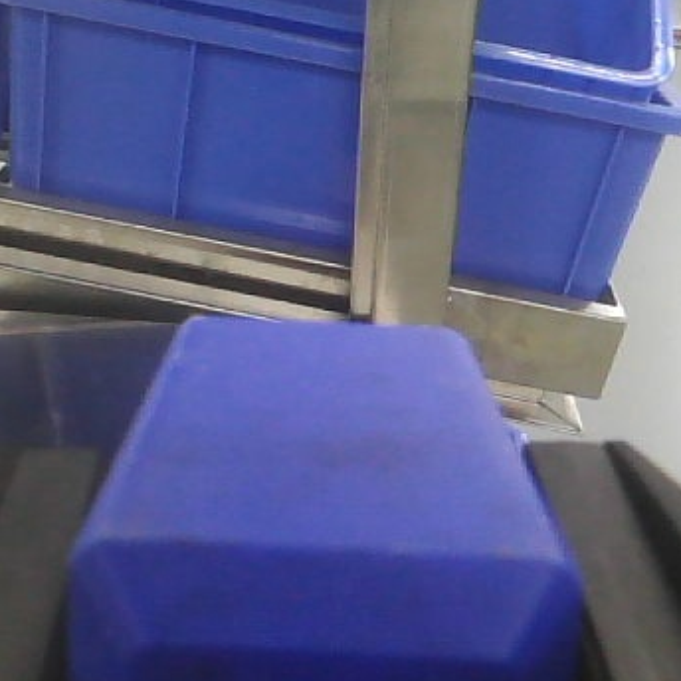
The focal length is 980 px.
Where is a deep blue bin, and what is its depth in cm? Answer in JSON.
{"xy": [319, 565], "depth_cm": 7.7}
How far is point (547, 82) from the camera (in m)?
0.624
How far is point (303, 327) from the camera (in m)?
0.127
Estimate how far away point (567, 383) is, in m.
0.678
